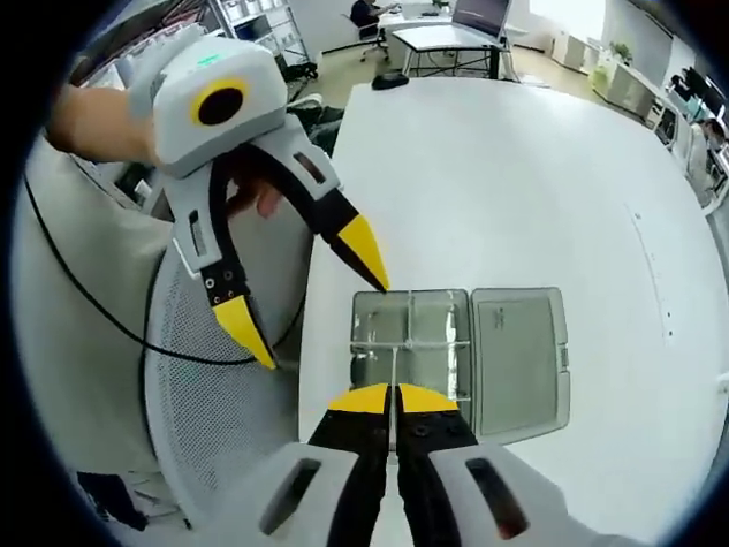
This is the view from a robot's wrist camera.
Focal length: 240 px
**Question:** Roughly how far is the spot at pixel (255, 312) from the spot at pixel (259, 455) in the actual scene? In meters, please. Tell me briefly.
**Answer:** ~0.258 m

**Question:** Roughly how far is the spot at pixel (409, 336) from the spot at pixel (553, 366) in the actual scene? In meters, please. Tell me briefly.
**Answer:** ~0.173 m

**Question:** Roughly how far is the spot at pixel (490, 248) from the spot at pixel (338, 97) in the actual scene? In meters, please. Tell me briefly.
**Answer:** ~2.582 m

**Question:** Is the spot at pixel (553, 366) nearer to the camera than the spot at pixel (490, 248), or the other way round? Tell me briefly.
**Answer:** That's the spot at pixel (553, 366).

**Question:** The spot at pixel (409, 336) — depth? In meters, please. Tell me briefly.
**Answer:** Maybe 0.265 m.

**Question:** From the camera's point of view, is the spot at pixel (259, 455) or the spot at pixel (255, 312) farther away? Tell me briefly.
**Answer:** The farther one is the spot at pixel (259, 455).

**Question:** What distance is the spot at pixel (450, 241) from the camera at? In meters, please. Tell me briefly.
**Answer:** Depth: 0.298 m.

